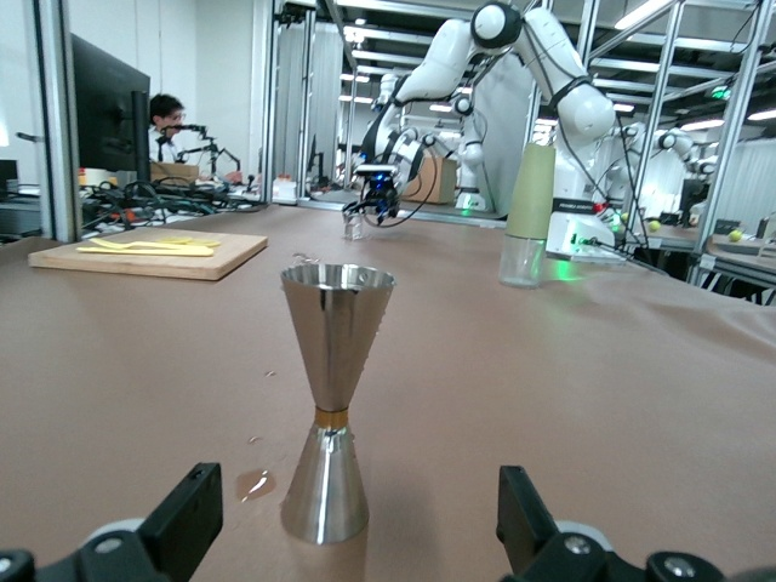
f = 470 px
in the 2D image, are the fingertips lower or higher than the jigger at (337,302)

Lower

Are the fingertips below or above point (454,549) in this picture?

Above

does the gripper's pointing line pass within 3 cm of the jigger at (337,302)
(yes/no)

No

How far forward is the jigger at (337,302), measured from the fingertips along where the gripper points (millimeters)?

15 mm

